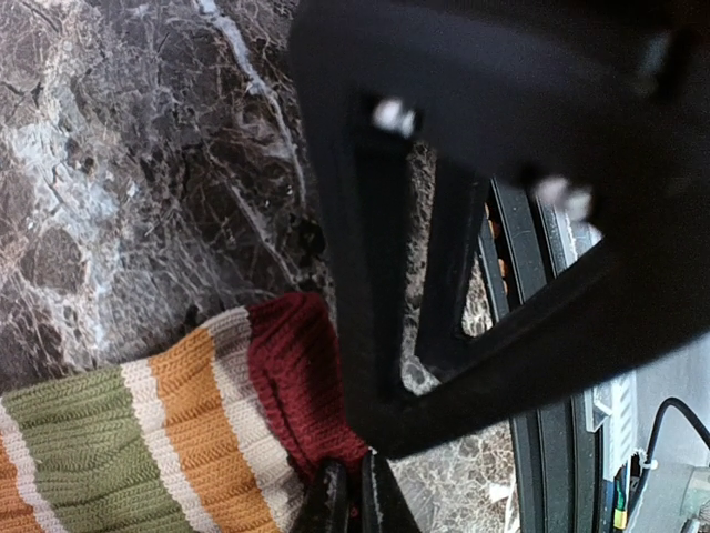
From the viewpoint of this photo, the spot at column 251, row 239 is 96 mm away.
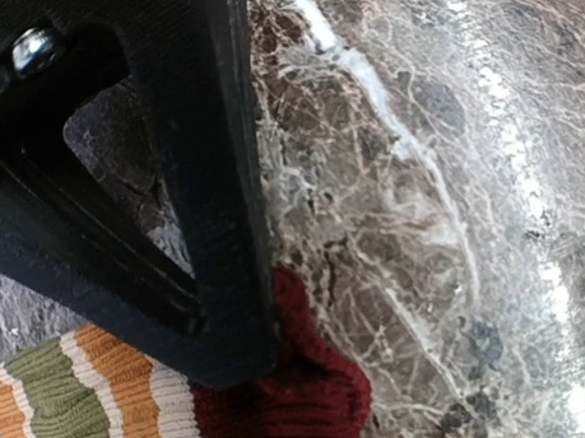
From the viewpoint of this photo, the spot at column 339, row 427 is 86 mm away.
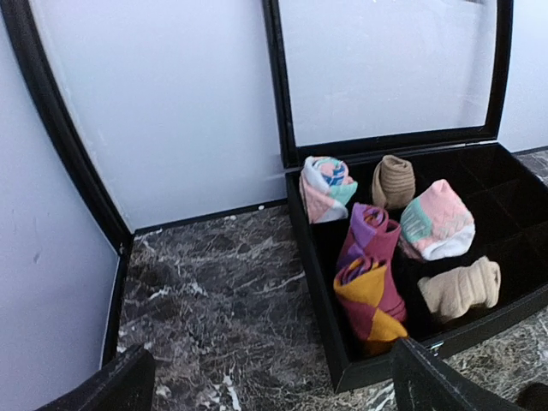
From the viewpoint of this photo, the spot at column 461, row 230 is 234 mm away.
